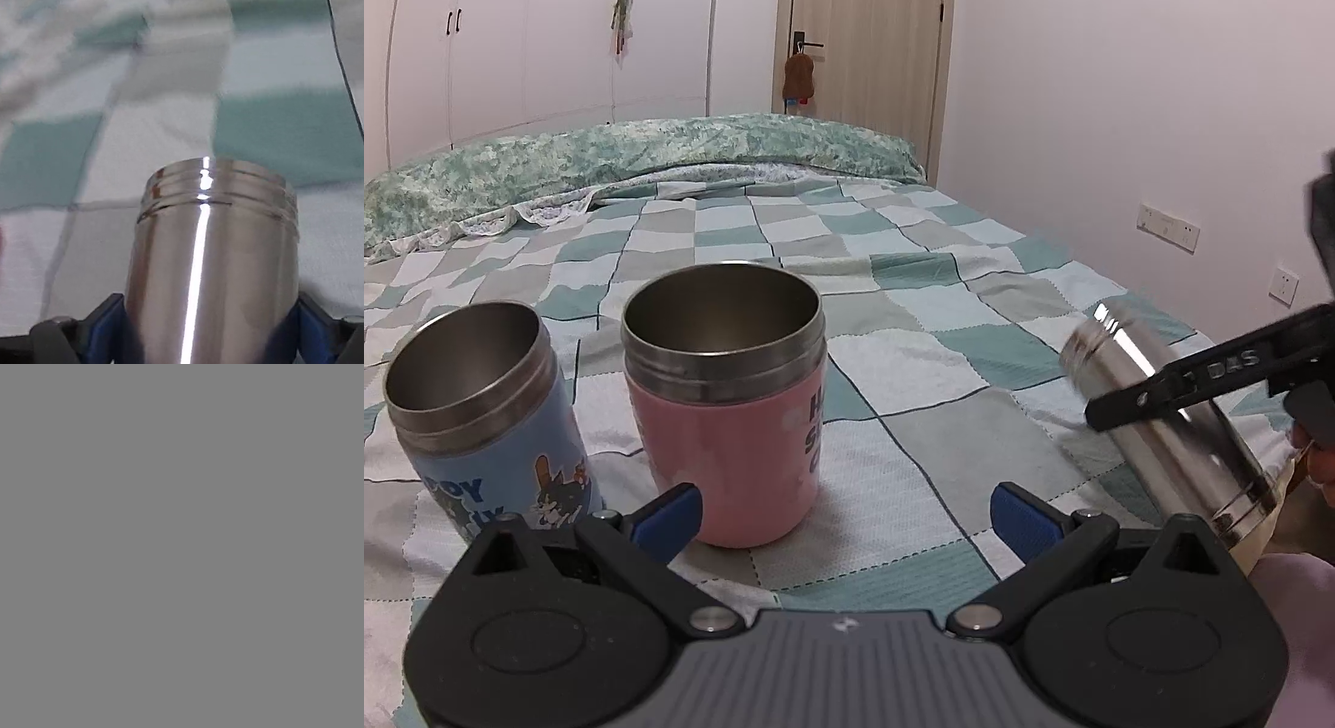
Input: Check which of the spot at (x=130, y=106) and the steel cup at pixel (x=210, y=291) is farther from the camera.
A. the spot at (x=130, y=106)
B. the steel cup at pixel (x=210, y=291)
Output: A
Input: Checking: how far is the spot at (x=13, y=118) from the steel cup at pixel (x=210, y=291)?
A. 33 cm
B. 65 cm
Output: A
Input: Tell me the distance between the camera and the spot at (x=87, y=310).
A. 14 cm
B. 21 cm
Output: B
Input: Next: the spot at (x=13, y=118) or the spot at (x=121, y=170), which is closer to the camera?
A. the spot at (x=121, y=170)
B. the spot at (x=13, y=118)
Output: A
Input: Please tell me the depth of the spot at (x=44, y=265) as seen from the camera.
A. 36 cm
B. 24 cm
Output: B
Input: Estimate how far from the lens the spot at (x=95, y=183) is.
A. 27 cm
B. 157 cm
C. 87 cm
D. 49 cm
Output: A
Input: What's the camera depth reading for the spot at (x=224, y=133)?
A. 8 cm
B. 27 cm
C. 18 cm
D. 12 cm
Output: B
